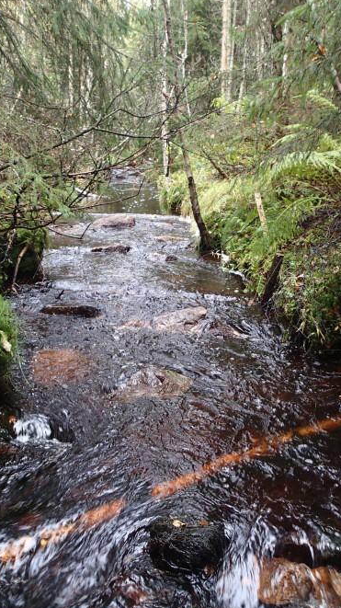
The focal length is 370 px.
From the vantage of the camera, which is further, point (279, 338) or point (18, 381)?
point (279, 338)

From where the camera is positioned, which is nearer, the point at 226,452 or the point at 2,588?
the point at 2,588

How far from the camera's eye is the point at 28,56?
17.6ft

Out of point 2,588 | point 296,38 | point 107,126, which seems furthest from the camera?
point 107,126

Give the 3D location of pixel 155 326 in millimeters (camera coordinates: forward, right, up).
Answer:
(5898, -233, -361)

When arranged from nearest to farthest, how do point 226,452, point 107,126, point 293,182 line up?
point 226,452, point 107,126, point 293,182

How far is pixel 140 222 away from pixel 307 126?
997cm

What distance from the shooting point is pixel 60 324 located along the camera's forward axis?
5.75 m

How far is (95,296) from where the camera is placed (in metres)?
7.10

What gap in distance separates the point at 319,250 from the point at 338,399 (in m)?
1.88

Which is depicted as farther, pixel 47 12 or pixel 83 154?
pixel 47 12

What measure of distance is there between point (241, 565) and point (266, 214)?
6302mm

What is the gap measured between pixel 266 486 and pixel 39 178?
3064mm

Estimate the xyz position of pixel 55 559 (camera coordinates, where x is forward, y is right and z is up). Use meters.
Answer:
(2.44, -0.75, -1.66)

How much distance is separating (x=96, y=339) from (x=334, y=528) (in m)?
3.69

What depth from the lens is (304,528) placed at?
2.66 metres

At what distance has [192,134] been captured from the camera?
8312 mm

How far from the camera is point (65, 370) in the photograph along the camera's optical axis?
456 centimetres

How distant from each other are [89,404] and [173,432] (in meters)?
0.98

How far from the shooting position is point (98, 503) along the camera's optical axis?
2836mm

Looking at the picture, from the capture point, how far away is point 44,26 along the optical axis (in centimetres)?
520

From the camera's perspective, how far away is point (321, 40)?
3.58m

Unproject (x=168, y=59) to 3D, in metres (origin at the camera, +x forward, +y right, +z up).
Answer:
(6.80, -0.04, 4.46)
